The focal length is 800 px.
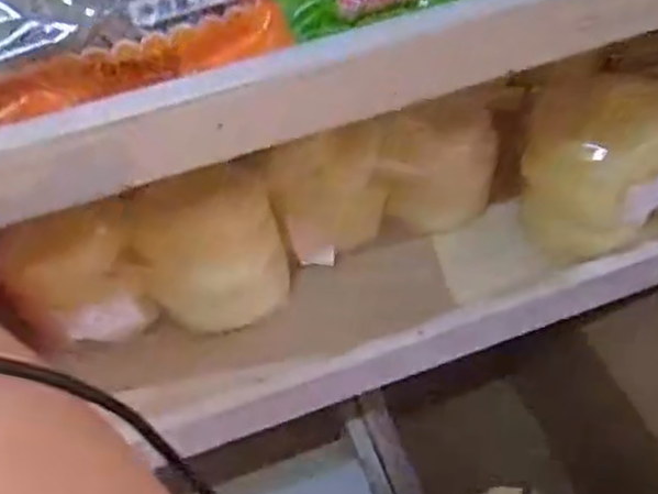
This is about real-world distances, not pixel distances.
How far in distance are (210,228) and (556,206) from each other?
0.892 feet

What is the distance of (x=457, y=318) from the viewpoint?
1.863 ft

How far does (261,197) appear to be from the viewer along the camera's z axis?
566mm

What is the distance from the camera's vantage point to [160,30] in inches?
14.16

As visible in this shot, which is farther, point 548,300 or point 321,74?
point 548,300

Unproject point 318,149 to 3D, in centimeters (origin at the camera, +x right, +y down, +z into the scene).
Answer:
(-0.7, -6.9, 55.7)

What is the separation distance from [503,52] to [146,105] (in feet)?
0.560

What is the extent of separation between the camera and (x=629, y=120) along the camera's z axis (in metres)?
0.575

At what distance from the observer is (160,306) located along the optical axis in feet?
1.934

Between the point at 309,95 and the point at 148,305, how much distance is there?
0.895ft

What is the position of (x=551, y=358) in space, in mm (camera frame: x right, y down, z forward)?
(222, 110, 784)

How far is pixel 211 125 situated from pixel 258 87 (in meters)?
0.029

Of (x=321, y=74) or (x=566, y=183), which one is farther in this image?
(x=566, y=183)

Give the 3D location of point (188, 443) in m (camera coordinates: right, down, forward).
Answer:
(-0.098, 0.138, 0.569)

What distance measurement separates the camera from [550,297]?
580mm

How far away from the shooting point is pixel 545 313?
1.930 ft

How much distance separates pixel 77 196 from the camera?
0.375 metres

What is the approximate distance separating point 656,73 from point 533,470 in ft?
1.362

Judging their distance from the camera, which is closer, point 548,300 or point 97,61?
point 97,61

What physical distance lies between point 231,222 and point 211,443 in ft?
0.517

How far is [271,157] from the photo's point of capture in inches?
21.64
